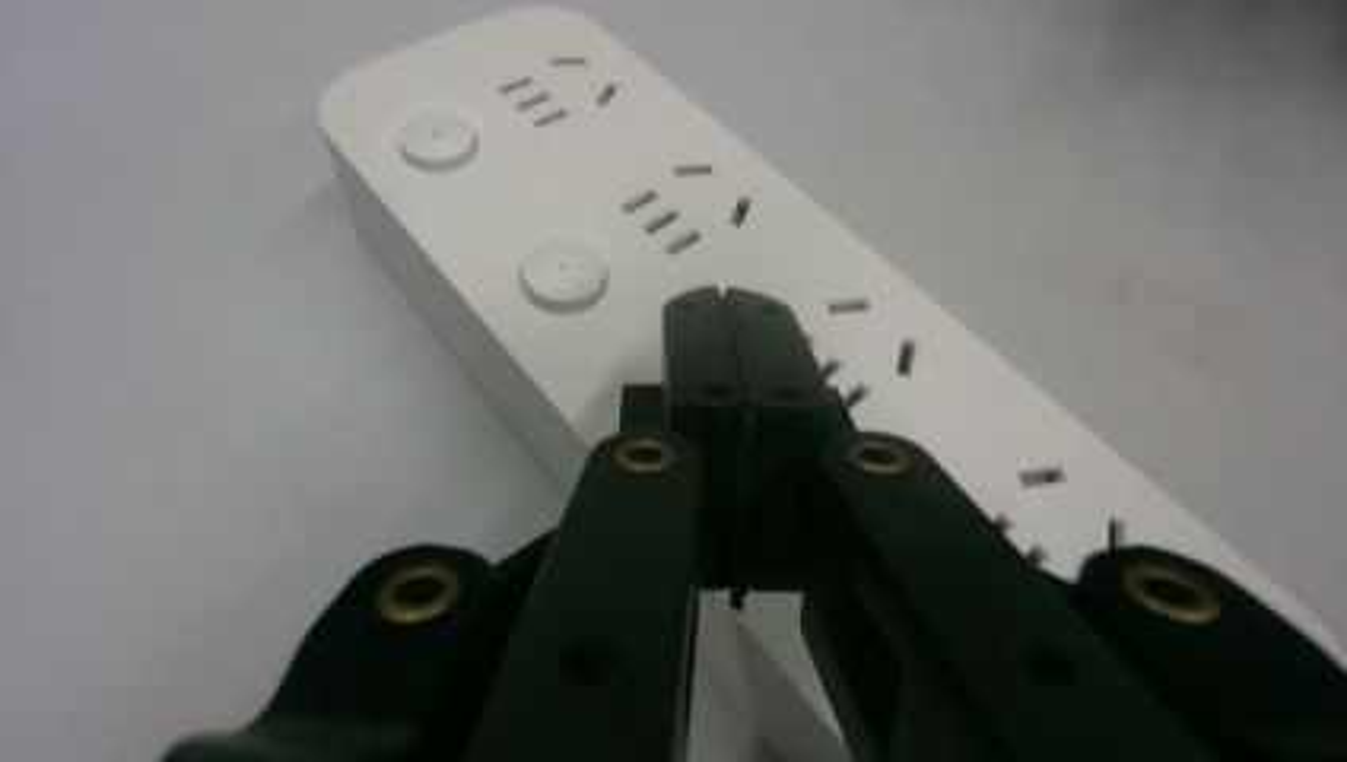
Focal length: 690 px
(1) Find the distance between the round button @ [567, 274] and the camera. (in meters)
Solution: approximately 0.119 meters
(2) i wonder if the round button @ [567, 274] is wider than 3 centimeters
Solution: no
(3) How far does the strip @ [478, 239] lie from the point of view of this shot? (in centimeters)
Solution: approximately 12.4 centimeters
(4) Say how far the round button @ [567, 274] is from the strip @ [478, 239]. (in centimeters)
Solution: approximately 1.9 centimeters
